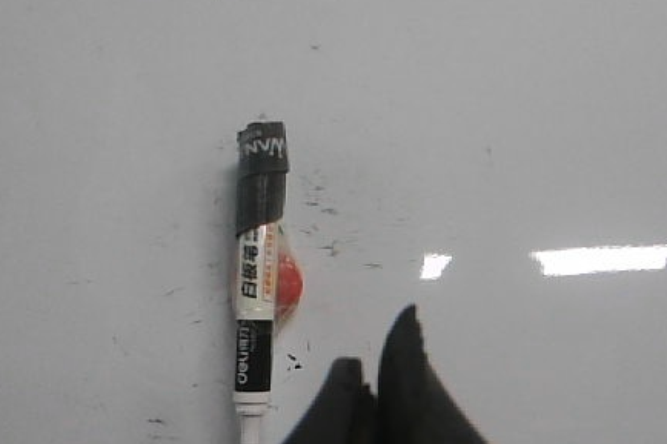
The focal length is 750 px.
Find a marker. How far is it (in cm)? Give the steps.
Position in the image: (262, 186)
Endpoints: (235, 295), (275, 295)
Span in pixels = 275 - 235 = 40 px
Physical span: about 1.6 cm
Depth = focal length * physical span / span in pixels = 750 * 1.6 / 40 = 30.0 cm
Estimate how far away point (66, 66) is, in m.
0.334
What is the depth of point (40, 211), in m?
0.327
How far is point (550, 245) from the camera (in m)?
0.330
